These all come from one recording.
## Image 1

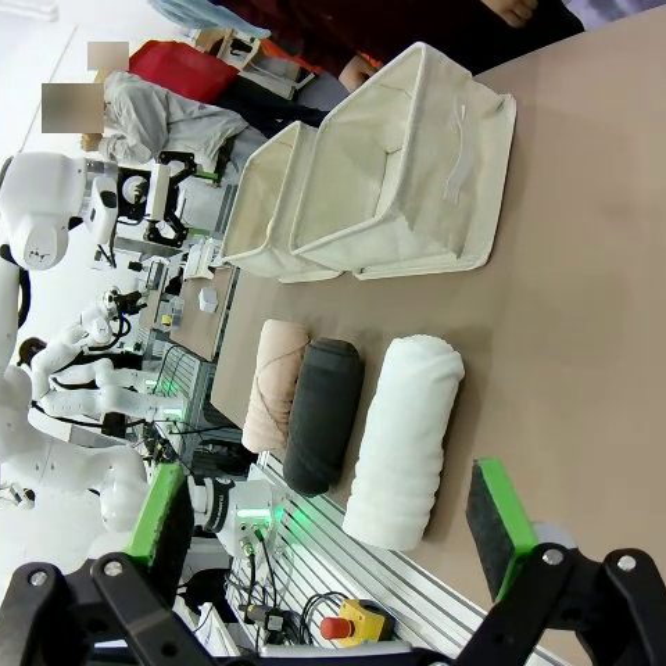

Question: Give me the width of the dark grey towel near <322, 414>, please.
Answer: 3.3 inches

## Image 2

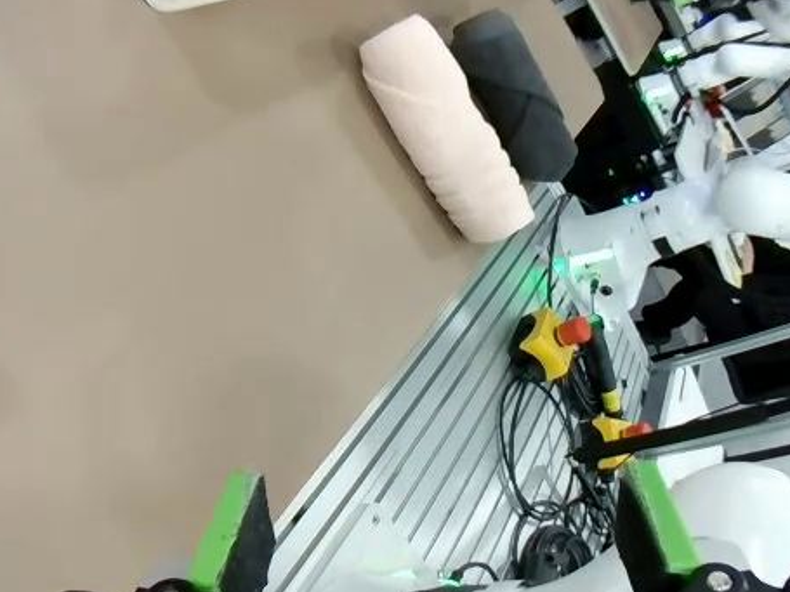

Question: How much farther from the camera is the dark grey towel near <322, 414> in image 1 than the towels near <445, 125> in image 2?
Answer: 4.3 inches

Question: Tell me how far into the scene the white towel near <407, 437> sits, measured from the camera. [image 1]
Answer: 18.5 inches

